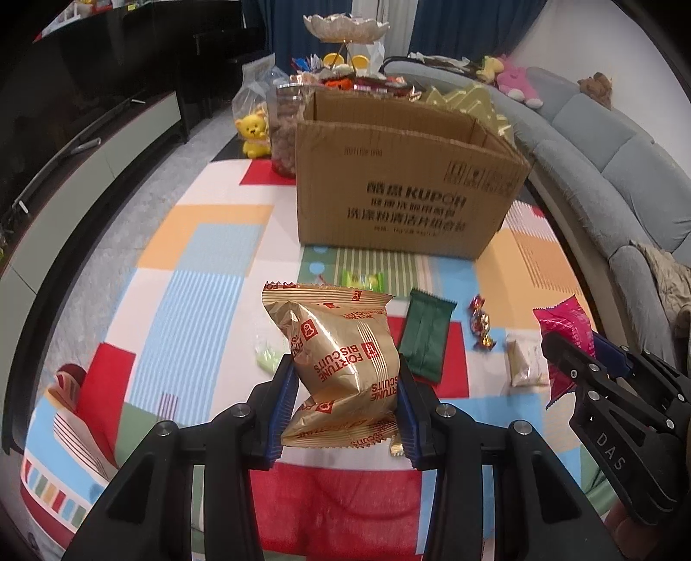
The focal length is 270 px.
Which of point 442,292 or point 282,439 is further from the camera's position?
point 442,292

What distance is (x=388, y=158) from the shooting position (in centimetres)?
20.9

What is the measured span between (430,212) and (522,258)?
0.684 ft

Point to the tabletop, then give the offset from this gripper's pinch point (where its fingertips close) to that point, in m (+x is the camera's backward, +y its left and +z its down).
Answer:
[207, 259], offset (-0.164, 0.165, -0.076)

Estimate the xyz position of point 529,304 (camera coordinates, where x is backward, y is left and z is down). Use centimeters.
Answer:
(-29.5, -25.3, 1.4)

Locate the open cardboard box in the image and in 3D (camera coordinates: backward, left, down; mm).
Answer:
(402, 207), at (-255, -60, -87)

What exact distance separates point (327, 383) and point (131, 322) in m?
0.284

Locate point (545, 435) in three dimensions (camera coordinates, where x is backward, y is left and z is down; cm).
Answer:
(-19.9, -22.6, 15.8)

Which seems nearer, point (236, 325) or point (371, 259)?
point (236, 325)

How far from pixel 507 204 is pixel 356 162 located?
0.168 meters

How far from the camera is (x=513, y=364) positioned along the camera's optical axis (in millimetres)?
237

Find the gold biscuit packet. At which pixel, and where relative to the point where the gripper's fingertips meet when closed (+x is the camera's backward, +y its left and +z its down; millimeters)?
(341, 363), offset (41, 0, -11)

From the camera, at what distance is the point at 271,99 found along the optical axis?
31.7cm

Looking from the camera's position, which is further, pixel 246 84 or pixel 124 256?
pixel 124 256

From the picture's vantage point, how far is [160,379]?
21.0cm

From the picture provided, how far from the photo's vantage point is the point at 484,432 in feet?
0.215

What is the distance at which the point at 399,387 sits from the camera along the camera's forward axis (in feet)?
0.300

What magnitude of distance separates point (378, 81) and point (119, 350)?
0.687m

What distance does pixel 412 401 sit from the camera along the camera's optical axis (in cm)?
8.1

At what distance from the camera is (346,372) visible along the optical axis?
87 millimetres
